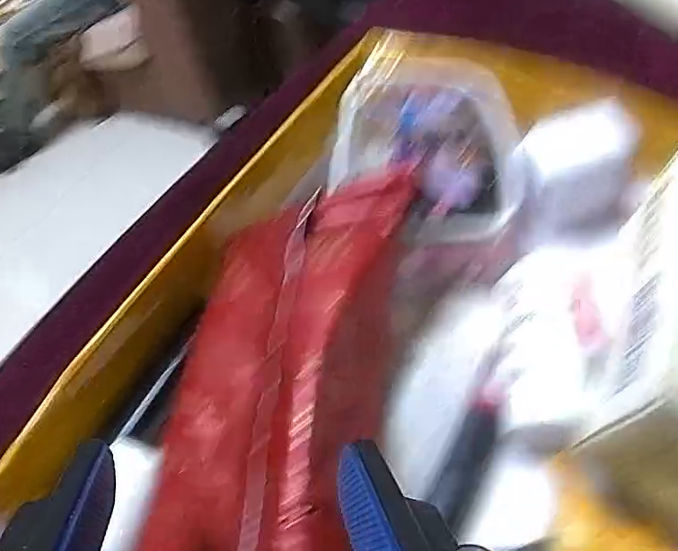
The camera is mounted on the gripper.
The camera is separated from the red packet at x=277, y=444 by 138 millimetres.
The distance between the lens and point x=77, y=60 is 1451 millimetres.
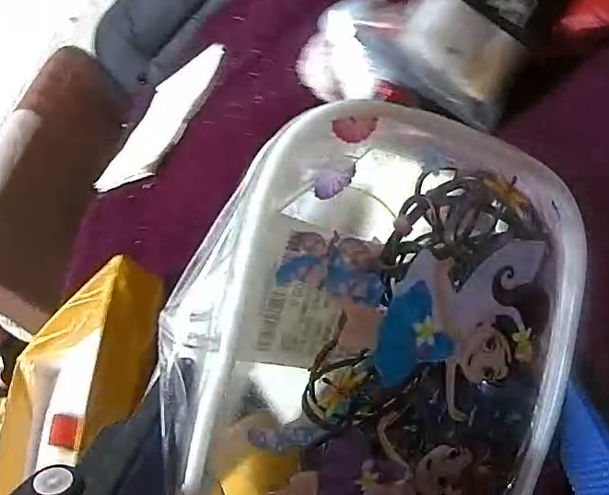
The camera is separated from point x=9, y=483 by 440 millimetres.
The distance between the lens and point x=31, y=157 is 1546 millimetres.
